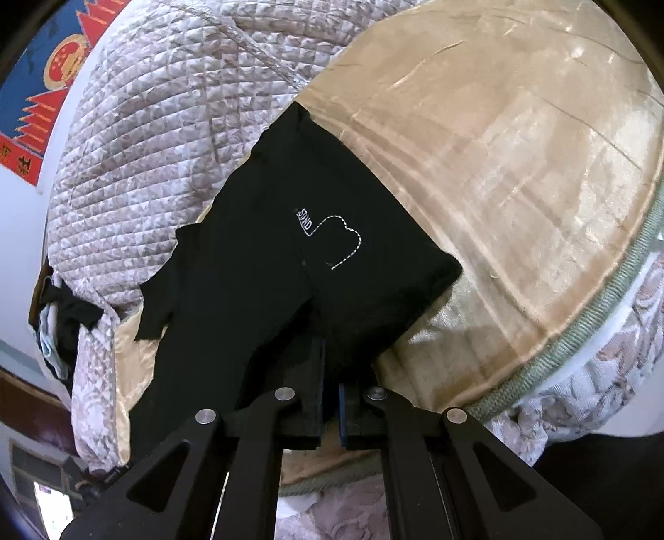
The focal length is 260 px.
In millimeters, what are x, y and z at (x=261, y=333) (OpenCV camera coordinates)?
(-45, 36, 161)

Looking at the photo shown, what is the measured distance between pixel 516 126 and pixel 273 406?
0.163 m

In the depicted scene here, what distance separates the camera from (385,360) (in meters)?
0.111

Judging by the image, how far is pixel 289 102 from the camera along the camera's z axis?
16.29 inches

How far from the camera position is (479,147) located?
0.100m

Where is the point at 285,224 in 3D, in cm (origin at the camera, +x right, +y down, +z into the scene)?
(-3.3, -4.0, 18.5)

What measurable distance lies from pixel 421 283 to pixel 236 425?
0.288ft

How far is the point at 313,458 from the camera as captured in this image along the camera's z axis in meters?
0.106

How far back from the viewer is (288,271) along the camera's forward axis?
6.52 inches

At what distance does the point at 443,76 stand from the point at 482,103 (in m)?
0.061

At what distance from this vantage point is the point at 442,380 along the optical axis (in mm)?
91

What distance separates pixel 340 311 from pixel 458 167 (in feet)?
0.305

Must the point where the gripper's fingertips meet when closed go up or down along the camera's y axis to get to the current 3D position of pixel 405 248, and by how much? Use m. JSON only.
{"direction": "up", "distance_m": 0.050}

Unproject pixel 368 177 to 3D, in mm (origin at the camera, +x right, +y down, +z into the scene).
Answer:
(23, -62, 146)

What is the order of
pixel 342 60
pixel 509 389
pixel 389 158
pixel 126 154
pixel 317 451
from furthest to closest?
pixel 126 154
pixel 342 60
pixel 389 158
pixel 317 451
pixel 509 389

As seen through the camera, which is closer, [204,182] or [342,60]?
[342,60]

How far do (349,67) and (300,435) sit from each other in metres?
0.390

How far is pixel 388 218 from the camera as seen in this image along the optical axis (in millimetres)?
125

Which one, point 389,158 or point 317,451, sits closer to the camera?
point 317,451

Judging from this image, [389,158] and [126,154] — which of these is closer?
[389,158]

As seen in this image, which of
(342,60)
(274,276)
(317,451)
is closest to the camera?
(317,451)

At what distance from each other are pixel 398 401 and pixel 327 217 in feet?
0.370

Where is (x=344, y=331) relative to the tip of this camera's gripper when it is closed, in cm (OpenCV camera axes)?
(0.5, -1.3, -1.7)

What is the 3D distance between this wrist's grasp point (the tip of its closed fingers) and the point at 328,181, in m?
0.110

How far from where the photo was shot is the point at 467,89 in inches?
4.53

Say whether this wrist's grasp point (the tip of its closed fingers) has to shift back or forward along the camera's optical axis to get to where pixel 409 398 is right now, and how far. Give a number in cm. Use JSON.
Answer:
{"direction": "back", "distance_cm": 3.2}

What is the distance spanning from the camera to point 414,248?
11.0 cm
